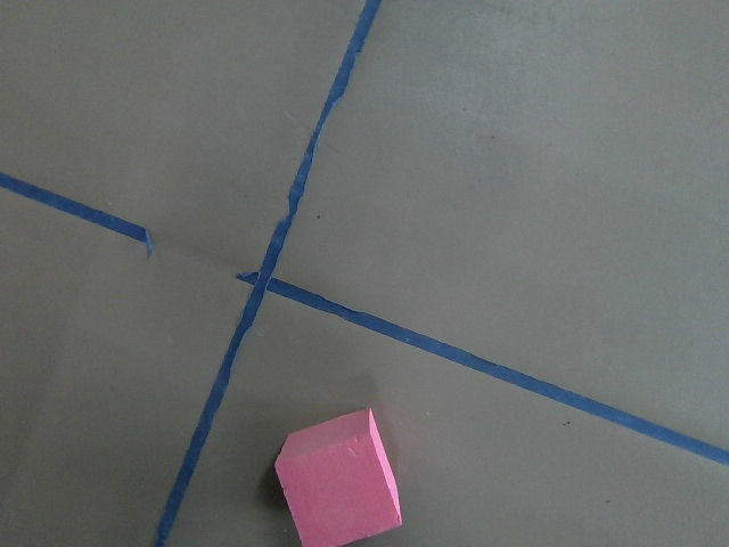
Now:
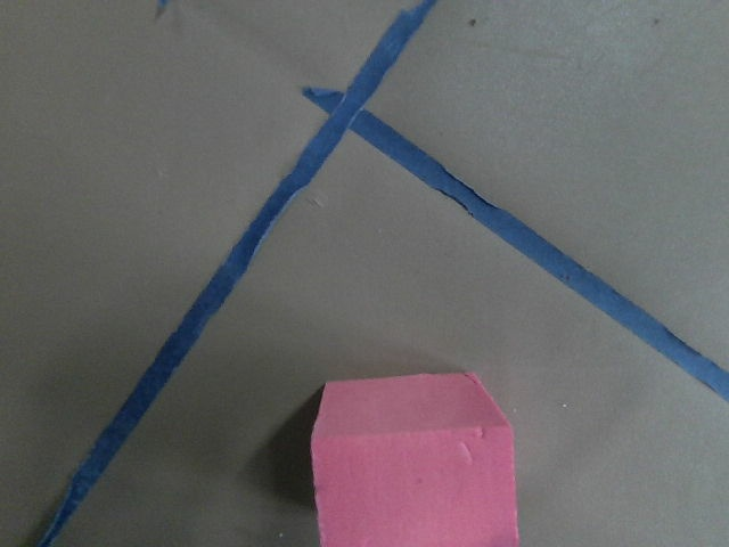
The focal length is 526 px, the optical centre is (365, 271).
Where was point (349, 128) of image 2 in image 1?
[266, 289]
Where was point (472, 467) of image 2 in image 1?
[357, 459]
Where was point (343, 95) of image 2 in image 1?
[258, 273]
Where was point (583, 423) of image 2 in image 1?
[441, 420]
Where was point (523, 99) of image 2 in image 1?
[356, 250]
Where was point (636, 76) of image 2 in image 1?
[414, 222]
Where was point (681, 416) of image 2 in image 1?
[496, 402]
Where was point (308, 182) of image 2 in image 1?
[251, 324]
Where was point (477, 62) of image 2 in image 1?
[326, 237]
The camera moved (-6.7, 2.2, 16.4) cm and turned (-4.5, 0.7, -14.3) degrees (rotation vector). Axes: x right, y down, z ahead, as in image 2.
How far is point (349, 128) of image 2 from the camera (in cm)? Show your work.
Match in image 1: (266, 289)
Lens distortion: small
Without the rotation = (266, 289) rotated by (4.5, -0.7, 14.3) degrees = (263, 222)
Disparity in y = 222 - 128 = 94 px
Pixels from centre = 222 - 271 = -49 px
Depth = (focal length × move down - pixels from centre × move ahead) / disparity = (526 × 2.2 - (-49) × 16.4) / 94 = (1157.2 - (-803.6)) / 94 = 1960.8 / 94 = 20.9 cm
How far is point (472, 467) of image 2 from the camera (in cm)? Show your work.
Match in image 1: (357, 459)
Lens distortion: small
Without the rotation = (357, 459) rotated by (4.5, -0.7, 14.3) degrees = (311, 406)
Disparity in x = 311 - 472 = -161 px
Pixels from centre = 311 - 365 = -54 px
Depth = (focal length × move right - pixels from centre × move ahead) / disparity = (526 × (-6.7) - (-54) × 16.4) / (-161) = (-3524.2 - (-885.6)) / (-161) = -2638.6 / (-161) = 16.4 cm
